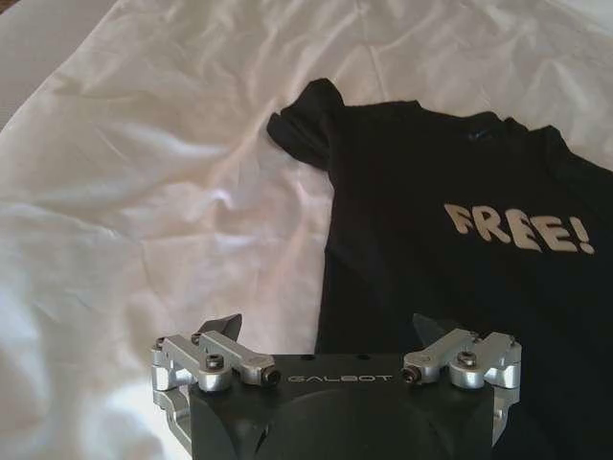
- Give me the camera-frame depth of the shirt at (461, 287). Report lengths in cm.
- Estimated at 33.3 cm.
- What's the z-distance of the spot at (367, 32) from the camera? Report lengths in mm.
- It's roughly 733 mm from the lens.
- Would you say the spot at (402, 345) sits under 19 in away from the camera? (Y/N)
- Y
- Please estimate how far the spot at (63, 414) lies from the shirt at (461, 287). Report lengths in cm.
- Roughly 31.4 cm.
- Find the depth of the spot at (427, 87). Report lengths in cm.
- 60.8 cm, roughly.
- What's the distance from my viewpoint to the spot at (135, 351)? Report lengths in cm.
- 26.8 cm, roughly.
